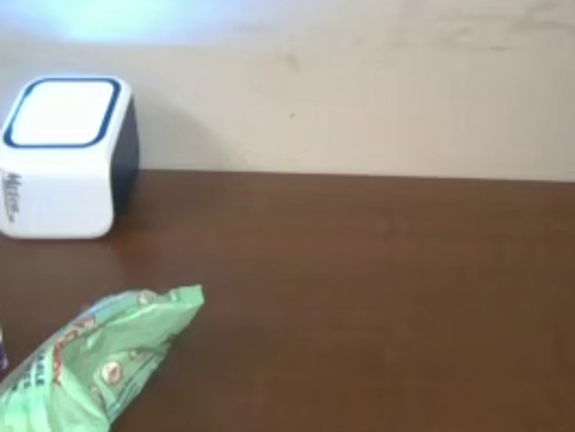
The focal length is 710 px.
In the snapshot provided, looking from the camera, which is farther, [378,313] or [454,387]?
[378,313]

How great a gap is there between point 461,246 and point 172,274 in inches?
8.15

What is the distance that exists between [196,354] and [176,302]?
51 millimetres

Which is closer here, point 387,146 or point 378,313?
point 378,313

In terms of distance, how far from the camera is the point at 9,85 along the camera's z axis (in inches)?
25.36

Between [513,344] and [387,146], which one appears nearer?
[513,344]

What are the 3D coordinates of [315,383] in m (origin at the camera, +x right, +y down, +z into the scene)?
(0.016, 0.091, 0.379)

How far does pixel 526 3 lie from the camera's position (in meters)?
0.543

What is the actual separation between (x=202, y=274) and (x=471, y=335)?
187mm

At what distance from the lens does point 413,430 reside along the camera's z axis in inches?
13.45

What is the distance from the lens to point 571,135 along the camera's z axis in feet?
1.917

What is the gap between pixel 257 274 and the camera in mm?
486

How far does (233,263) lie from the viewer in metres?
0.500

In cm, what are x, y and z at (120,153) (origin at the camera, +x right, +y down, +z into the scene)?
(-12.4, -4.7, 55.2)

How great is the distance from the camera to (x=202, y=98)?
0.622m

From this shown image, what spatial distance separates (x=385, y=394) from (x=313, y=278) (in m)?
0.125

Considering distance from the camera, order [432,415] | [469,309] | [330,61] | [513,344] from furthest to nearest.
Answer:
1. [330,61]
2. [469,309]
3. [513,344]
4. [432,415]

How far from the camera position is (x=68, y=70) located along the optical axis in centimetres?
62.9

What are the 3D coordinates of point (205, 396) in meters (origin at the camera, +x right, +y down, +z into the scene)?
(-0.043, 0.096, 0.376)

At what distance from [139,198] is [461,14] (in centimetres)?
30.2

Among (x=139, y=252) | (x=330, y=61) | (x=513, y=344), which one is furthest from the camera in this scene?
(x=330, y=61)

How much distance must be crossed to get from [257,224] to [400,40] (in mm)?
189

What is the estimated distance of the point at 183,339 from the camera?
422 mm
